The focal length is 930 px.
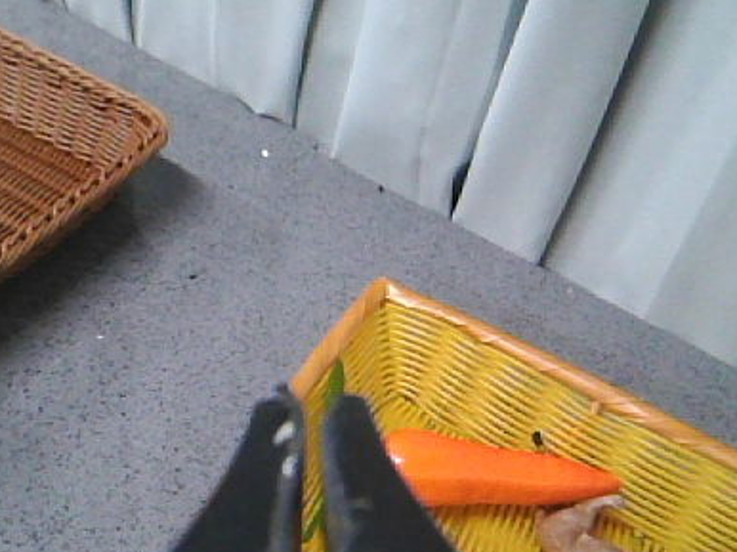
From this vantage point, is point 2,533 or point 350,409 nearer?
point 350,409

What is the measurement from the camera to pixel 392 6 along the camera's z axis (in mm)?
646

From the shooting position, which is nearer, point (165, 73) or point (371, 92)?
point (371, 92)

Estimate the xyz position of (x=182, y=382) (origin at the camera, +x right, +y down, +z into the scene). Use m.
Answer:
(-0.118, 0.067, 0.590)

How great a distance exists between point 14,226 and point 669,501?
454 millimetres

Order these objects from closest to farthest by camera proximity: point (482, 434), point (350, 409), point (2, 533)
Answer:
point (350, 409), point (2, 533), point (482, 434)

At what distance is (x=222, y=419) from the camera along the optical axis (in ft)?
1.897

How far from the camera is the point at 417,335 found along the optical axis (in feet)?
1.941

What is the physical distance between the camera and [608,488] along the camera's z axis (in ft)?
1.812

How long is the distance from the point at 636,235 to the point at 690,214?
0.175 feet

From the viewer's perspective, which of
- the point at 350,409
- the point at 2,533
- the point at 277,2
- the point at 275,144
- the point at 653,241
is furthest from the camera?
the point at 275,144

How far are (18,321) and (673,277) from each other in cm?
45.1

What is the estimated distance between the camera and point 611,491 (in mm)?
554

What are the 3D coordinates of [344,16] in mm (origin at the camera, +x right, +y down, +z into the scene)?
(-19, -205, 726)

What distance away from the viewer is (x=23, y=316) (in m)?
0.601

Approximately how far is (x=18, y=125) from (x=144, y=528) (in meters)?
0.356

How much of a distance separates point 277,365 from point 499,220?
0.224 metres

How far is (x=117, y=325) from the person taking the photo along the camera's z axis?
2.005 feet

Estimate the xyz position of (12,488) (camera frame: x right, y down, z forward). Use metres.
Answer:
(-0.197, 0.117, 0.516)

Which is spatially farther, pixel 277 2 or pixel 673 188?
pixel 277 2

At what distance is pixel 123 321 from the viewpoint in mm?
615

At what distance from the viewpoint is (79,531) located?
0.507 meters

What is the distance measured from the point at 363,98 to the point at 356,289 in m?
0.152
